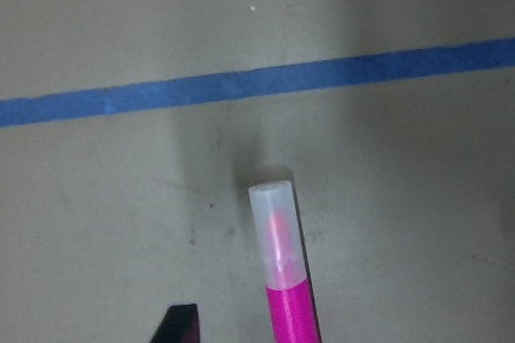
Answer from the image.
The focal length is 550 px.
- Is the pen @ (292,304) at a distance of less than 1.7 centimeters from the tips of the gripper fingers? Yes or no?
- No.
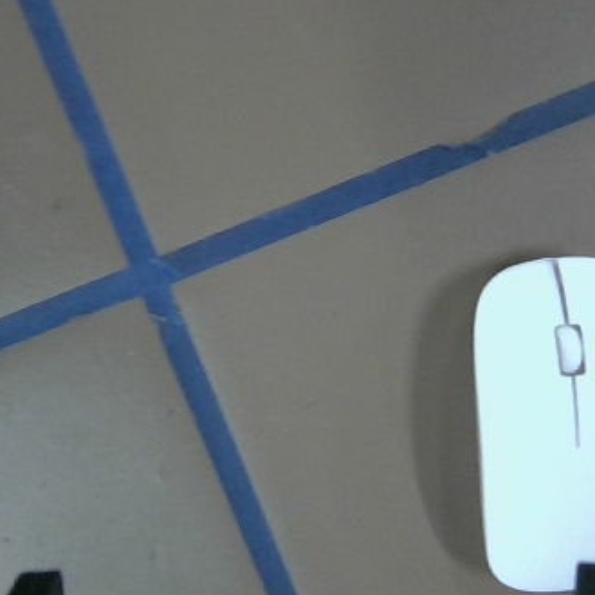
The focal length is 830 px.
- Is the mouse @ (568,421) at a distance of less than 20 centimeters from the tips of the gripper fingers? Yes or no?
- Yes.
